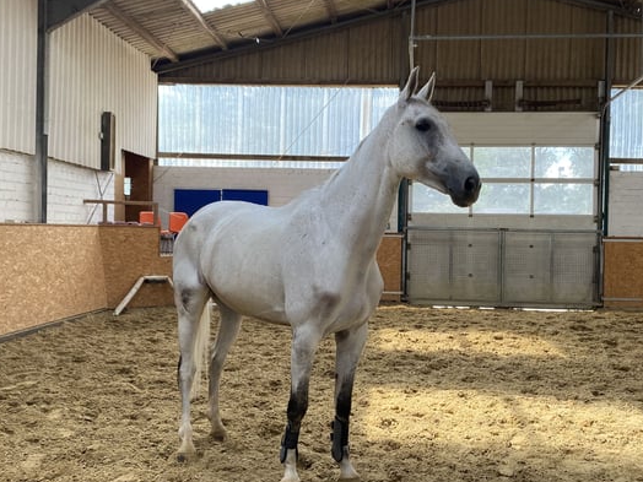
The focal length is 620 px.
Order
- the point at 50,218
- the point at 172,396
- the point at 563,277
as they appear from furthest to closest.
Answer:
the point at 563,277, the point at 50,218, the point at 172,396

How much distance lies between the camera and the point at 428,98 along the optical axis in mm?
3049

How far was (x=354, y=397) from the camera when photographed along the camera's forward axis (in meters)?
4.86

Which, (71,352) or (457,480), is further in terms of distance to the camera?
(71,352)

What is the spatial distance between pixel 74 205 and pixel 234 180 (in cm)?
402

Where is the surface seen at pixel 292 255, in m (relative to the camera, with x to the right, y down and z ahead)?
(-0.14, 0.07, 3.05)

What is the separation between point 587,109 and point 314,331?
12111 millimetres

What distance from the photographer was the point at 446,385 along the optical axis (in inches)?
211

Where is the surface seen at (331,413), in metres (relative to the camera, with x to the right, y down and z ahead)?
(0.08, 1.22, 4.41)

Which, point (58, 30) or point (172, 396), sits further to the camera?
point (58, 30)

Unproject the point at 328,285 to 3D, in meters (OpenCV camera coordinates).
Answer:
(0.03, 0.20, 2.88)

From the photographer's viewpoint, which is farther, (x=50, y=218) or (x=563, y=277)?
(x=563, y=277)

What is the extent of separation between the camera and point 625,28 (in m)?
13.5

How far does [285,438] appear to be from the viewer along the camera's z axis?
309 cm

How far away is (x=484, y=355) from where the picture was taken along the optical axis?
6.87 metres

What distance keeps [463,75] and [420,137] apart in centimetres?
1149

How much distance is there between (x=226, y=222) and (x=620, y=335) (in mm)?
6644

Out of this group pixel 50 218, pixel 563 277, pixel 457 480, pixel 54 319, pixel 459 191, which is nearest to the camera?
pixel 459 191

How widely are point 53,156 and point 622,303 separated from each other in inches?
398

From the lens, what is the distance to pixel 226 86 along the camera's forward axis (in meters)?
14.1

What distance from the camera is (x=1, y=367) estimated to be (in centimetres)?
559

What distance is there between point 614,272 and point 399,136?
33.0 feet

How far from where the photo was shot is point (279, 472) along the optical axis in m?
3.24
